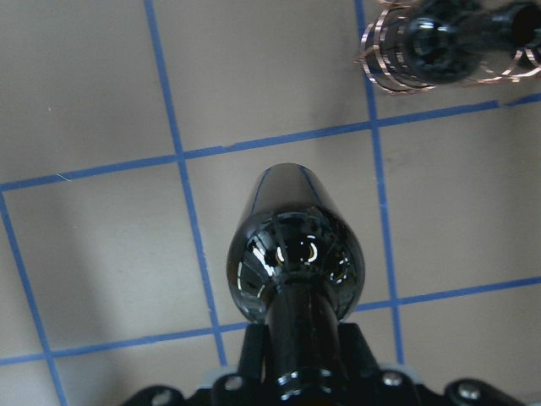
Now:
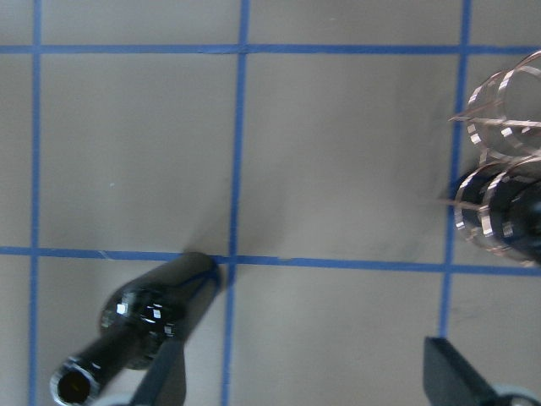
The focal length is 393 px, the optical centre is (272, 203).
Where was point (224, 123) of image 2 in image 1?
[141, 27]
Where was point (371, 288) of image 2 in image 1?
[310, 156]
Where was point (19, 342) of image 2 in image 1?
[8, 273]
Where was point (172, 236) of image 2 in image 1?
[120, 147]
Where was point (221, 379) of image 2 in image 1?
[197, 264]
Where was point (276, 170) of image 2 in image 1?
[201, 63]
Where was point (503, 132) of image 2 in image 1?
out of view
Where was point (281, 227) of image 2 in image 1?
[218, 118]
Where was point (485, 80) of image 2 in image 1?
out of view
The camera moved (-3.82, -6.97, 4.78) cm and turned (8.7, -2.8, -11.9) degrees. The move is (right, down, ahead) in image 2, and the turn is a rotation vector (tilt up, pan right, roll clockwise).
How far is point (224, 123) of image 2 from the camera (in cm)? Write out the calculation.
Same point in image 1: (141, 27)
Lens distortion: small
Corrected for the turn = (141, 27) rotated by (-8.7, 2.8, 11.9) degrees = (199, 77)
Parallax in y = 77 - 123 = -46 px
Pixels from centre = 77 - 203 = -126 px
Depth = (focal length · move down - pixels from centre · move ahead) / parallax = (393 · (-6.97) - (-126) · 4.78) / (-46) = (-2739.21 - (-602.28)) / (-46) = -2136.93 / (-46) = 46.5 cm
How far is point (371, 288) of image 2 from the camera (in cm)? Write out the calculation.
Same point in image 1: (310, 156)
Lens distortion: small
Corrected for the turn = (310, 156) rotated by (-8.7, 2.8, 11.9) degrees = (332, 226)
Parallax in y = 226 - 288 = -62 px
Pixels from centre = 226 - 203 = 23 px
Depth = (focal length · move down - pixels from centre · move ahead) / parallax = (393 · (-6.97) - 23 · 4.78) / (-62) = (-2739.21 - 109.94) / (-62) = -2849.15 / (-62) = 46.0 cm
